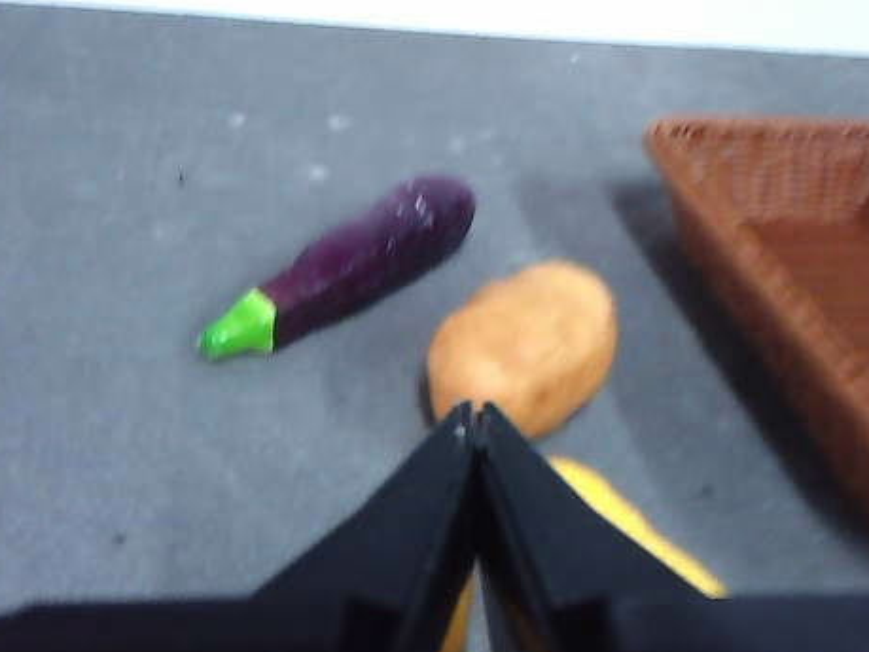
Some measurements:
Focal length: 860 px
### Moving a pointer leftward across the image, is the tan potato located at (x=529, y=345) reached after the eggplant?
No.

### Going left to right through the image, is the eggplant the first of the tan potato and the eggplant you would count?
Yes.

